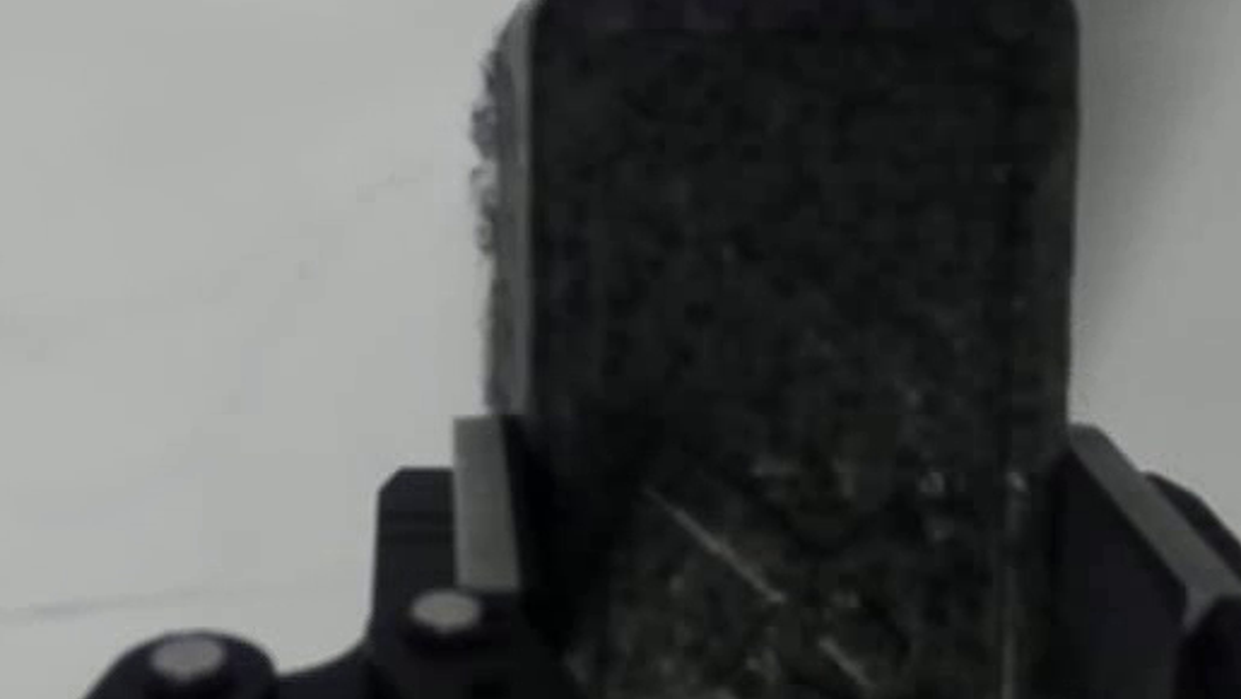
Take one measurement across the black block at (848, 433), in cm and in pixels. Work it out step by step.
Physical size: about 5.2 cm
Endpoints: (507, 433), (1061, 433)
Size in the image = 1061 - 507 = 554 px
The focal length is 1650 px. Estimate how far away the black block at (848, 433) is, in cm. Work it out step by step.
Depth = focal length * physical size / size in the image = 1650 * 5.2 / 554 = 15.5 cm
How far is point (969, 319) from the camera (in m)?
0.153
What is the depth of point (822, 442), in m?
0.154
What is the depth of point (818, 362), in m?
0.154
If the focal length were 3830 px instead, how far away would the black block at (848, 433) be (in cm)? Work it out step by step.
Depth = focal length * physical size / size in the image = 3830 * 5.2 / 554 = 35.9 cm
